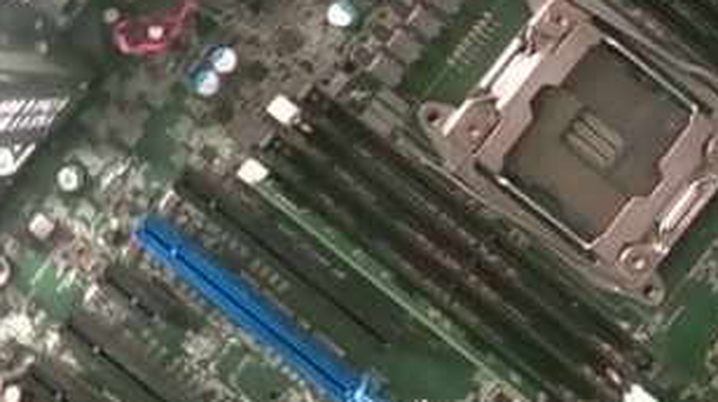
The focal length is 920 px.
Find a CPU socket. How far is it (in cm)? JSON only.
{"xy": [597, 139], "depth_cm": 31.1}
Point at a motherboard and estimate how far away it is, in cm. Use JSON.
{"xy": [487, 118], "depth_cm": 30.9}
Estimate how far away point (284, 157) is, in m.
0.305
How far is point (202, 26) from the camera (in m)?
0.312
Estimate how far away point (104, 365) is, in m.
0.304
